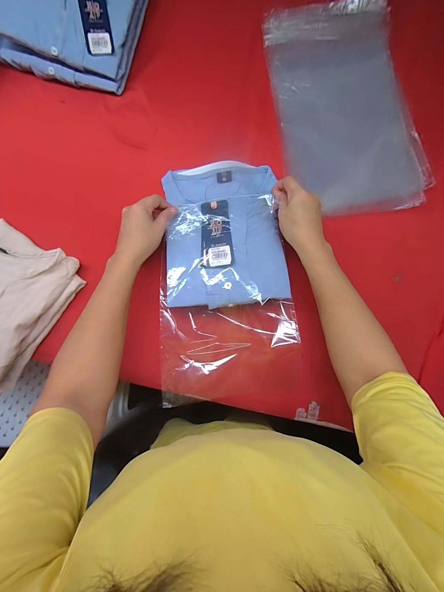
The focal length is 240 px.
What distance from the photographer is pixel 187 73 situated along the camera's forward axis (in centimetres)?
47.4

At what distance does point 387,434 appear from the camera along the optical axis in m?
0.235

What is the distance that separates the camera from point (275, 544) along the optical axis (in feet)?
0.527

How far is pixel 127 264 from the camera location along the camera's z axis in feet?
1.148

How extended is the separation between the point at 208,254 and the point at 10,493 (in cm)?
32.6

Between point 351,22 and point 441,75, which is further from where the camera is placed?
point 441,75

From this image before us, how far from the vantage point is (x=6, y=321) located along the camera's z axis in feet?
1.223

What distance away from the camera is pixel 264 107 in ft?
1.535

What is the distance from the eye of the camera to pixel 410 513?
171 mm

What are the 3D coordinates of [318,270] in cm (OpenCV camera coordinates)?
(14.1, -3.7, 35.1)

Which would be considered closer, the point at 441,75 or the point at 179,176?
the point at 179,176

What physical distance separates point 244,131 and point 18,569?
1.975ft

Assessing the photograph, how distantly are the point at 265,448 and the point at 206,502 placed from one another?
0.277ft

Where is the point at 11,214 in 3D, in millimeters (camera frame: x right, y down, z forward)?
(-372, -144, 424)

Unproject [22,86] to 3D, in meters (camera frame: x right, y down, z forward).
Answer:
(-0.374, -0.392, 0.450)

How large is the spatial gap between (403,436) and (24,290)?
536mm

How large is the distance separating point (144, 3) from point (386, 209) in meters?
0.608

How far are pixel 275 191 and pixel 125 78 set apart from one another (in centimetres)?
36.7

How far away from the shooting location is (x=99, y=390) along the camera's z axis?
29.7 cm

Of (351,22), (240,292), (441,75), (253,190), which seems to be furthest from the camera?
(441,75)

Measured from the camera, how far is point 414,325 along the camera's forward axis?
0.446m

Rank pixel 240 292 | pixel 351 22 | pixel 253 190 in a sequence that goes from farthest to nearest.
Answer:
pixel 351 22 > pixel 253 190 > pixel 240 292

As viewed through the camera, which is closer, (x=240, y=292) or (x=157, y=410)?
(x=240, y=292)
